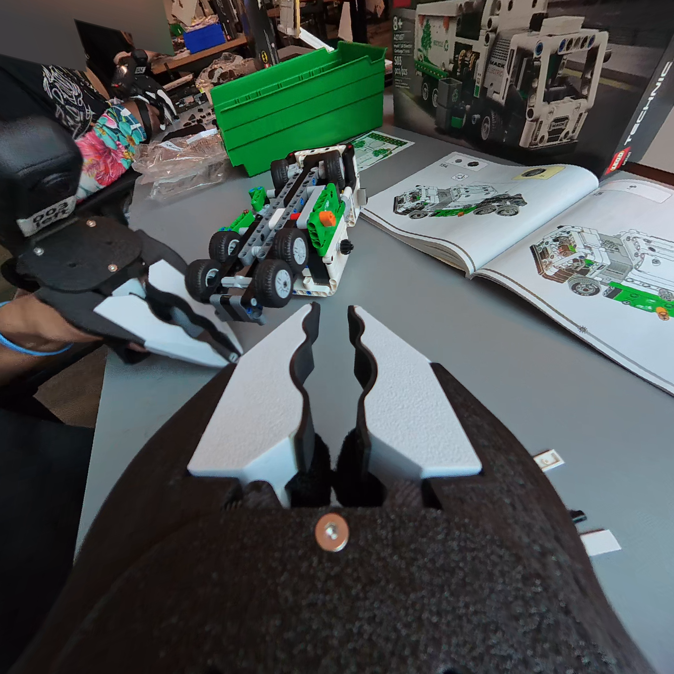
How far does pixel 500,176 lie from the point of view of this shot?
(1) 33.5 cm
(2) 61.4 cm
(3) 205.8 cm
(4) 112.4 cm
1
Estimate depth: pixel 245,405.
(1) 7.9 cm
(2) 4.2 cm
1
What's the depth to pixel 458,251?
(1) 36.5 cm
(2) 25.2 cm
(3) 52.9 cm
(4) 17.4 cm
2
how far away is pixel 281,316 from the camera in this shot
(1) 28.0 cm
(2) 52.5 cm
1
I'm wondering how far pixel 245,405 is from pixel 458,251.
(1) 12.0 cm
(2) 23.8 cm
2
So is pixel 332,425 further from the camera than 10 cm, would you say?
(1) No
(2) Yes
2
